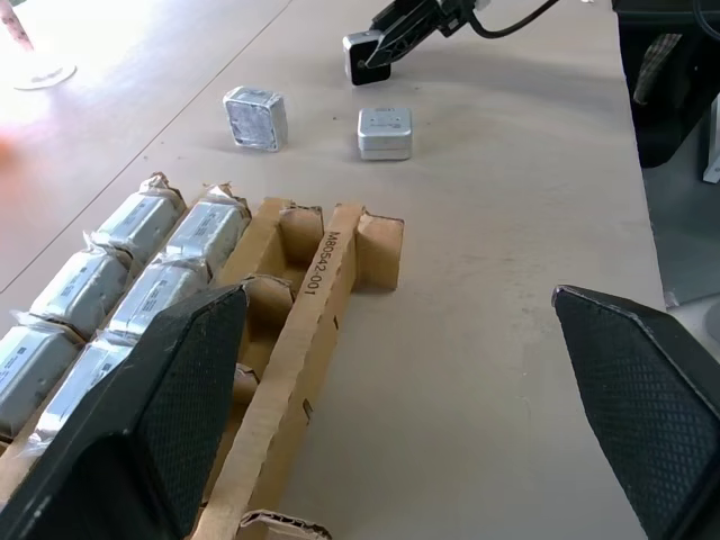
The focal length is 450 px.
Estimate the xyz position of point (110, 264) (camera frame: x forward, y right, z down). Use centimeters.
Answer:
(22.3, -12.6, -0.3)

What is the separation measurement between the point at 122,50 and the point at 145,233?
36.8 centimetres

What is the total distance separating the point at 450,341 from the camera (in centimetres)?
23.1

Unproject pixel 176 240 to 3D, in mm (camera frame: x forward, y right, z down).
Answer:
(225, -94, -16)

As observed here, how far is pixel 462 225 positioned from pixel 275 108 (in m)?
0.166

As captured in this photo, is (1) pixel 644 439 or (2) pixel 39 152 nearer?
(1) pixel 644 439

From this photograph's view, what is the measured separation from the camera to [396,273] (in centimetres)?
24.7

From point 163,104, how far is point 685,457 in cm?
45.4

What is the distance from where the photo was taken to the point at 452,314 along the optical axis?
9.53 inches

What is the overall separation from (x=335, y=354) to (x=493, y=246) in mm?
119

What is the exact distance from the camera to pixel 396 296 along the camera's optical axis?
253mm

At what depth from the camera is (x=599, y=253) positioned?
0.262 metres

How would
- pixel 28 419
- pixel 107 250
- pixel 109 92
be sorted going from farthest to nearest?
pixel 109 92 > pixel 107 250 > pixel 28 419

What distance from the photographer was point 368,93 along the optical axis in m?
0.398

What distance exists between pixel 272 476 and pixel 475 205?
0.209 m

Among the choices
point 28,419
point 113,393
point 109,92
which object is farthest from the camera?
point 109,92

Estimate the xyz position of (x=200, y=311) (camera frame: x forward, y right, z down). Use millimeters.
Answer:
(78, -28, 7)

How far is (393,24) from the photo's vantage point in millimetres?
366

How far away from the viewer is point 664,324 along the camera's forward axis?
0.072 m

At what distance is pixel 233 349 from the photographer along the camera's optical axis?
9.1 cm

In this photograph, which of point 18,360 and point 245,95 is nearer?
point 18,360

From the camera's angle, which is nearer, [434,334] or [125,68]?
[434,334]

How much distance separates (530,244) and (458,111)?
6.13 inches
